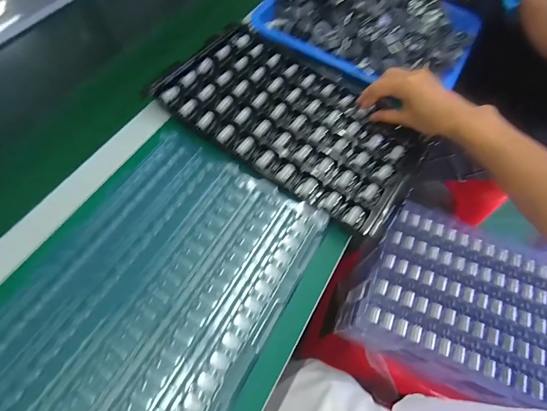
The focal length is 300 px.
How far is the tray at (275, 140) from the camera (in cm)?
41.6
